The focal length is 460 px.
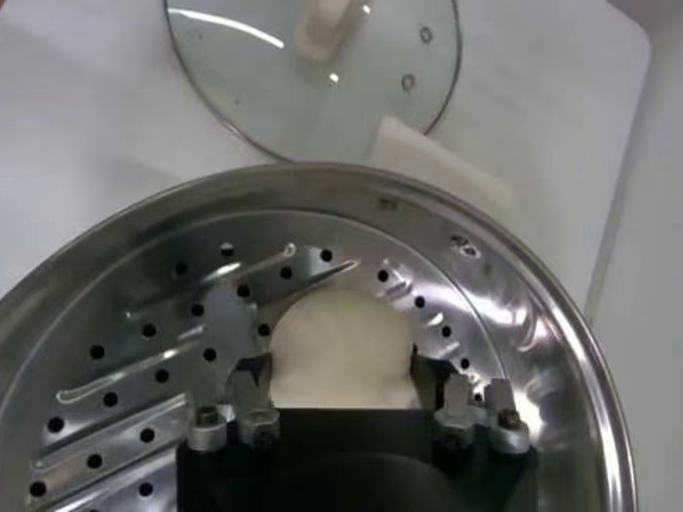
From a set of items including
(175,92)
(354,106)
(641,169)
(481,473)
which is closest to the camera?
(481,473)

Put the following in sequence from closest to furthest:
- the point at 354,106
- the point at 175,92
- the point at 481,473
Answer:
the point at 481,473
the point at 175,92
the point at 354,106

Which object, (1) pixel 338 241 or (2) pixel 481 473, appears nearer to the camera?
(2) pixel 481 473

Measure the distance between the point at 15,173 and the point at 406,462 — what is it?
0.350m

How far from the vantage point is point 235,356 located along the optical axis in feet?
0.820

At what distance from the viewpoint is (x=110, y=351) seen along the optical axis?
210 mm

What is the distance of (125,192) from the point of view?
35.3 cm

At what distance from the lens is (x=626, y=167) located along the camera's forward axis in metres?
0.530

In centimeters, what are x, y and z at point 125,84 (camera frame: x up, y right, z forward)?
(13.9, -17.5, 36.1)

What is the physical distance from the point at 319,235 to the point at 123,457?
14.3 cm

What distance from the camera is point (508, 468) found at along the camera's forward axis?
0.142m

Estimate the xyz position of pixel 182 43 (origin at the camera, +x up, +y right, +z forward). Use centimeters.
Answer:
(17.8, -13.4, 37.6)

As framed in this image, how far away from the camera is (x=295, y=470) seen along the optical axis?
0.432 ft

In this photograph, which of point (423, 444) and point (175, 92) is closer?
point (423, 444)

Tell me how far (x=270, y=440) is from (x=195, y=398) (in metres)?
0.114

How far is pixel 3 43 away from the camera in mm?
335

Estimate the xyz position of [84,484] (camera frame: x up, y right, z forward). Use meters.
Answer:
(-0.105, -0.118, 0.201)

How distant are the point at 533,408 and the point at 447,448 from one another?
11.9 centimetres

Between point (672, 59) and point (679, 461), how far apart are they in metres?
0.447

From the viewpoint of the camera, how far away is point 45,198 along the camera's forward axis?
335 mm

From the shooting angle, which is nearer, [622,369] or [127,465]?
[127,465]

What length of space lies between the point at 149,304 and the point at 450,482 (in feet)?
0.517

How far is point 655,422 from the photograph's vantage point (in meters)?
0.397
